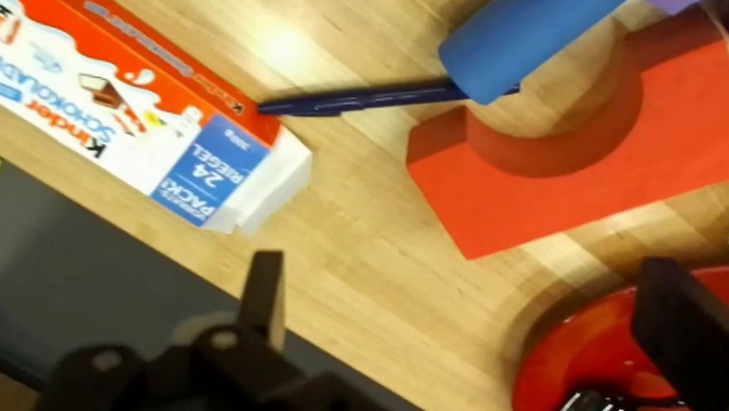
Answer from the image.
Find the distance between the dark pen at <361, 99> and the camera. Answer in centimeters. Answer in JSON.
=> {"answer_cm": 34.3}
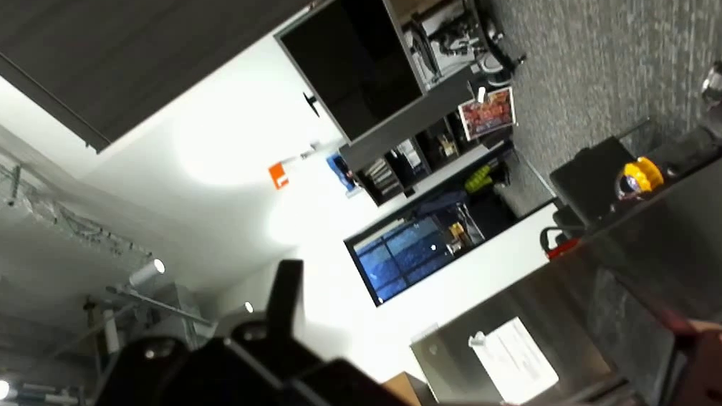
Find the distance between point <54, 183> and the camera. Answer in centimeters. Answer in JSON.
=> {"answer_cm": 373.1}
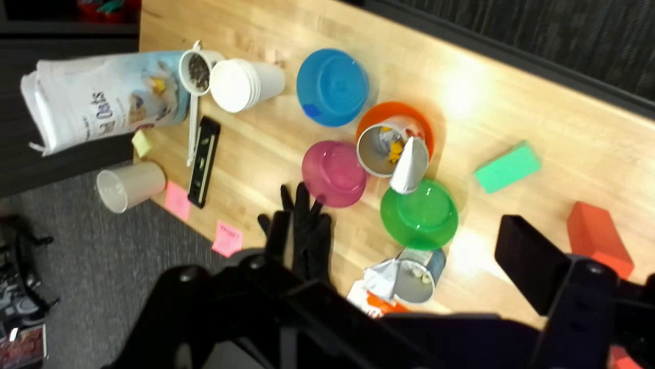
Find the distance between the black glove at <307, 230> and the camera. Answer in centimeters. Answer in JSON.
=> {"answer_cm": 69.6}
